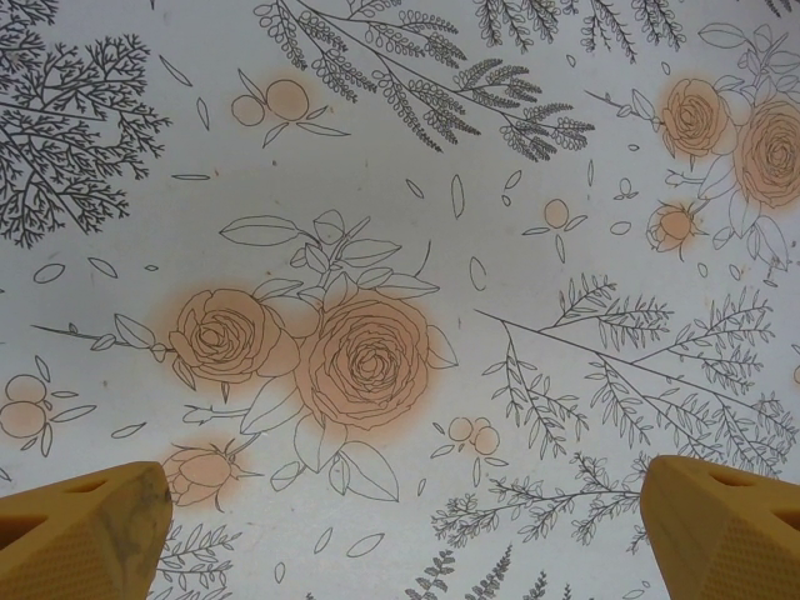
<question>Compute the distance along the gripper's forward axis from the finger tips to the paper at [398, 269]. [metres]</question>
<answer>approximately 0.068 m</answer>
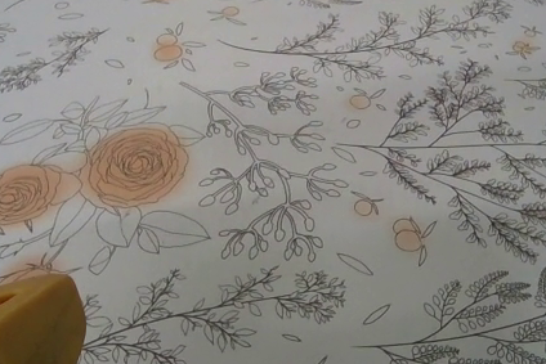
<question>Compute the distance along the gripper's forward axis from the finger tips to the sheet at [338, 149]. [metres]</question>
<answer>approximately 0.113 m</answer>
